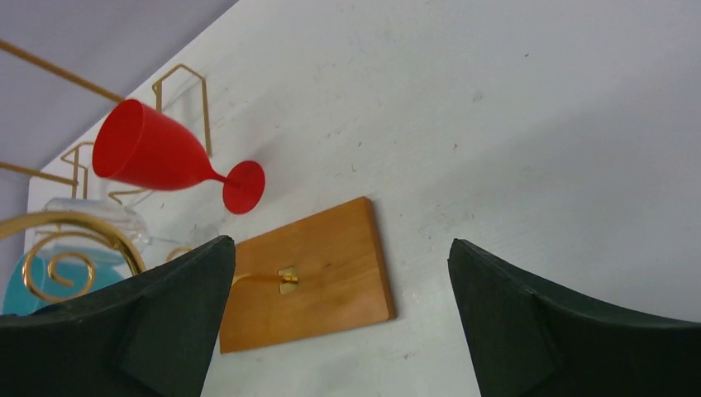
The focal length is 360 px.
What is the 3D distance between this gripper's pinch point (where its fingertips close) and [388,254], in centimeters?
20.9

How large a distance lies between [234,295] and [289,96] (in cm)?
25.8

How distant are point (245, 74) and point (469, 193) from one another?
376 mm

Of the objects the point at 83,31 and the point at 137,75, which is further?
the point at 137,75

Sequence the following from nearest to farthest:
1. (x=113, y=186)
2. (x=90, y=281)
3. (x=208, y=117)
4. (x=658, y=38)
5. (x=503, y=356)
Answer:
(x=503, y=356) → (x=658, y=38) → (x=90, y=281) → (x=208, y=117) → (x=113, y=186)

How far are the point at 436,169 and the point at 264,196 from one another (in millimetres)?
219

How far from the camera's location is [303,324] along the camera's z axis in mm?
358

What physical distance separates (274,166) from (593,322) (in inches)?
16.52

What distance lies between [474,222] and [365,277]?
11.0 cm

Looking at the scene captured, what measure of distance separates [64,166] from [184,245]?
0.459 metres

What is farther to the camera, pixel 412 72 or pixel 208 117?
pixel 208 117

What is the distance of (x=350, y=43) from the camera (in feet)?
1.449

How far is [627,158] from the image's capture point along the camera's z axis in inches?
10.77

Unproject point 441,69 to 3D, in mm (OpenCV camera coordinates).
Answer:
(97, -133, 371)

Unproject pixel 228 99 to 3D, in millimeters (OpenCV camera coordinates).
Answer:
(-178, -146, 532)

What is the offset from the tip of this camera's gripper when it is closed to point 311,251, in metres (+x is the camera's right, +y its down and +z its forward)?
(-0.035, 0.038, 0.223)

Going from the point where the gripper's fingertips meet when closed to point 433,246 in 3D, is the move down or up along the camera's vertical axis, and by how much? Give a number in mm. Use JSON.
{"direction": "down", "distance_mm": 27}

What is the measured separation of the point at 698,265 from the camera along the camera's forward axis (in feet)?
0.787

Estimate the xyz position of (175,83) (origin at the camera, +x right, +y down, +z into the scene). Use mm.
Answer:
(-297, -198, 614)

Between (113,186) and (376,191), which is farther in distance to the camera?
(113,186)

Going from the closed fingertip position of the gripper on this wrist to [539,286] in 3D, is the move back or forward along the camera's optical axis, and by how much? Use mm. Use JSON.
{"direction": "back", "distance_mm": 57}

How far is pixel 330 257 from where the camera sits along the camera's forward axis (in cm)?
36.0

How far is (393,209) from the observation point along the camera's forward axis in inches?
14.16

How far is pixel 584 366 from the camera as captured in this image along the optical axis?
0.212 feet

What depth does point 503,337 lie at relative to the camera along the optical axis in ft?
0.315

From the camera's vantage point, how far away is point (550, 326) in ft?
0.246

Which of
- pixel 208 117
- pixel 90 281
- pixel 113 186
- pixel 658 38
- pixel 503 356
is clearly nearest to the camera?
pixel 503 356
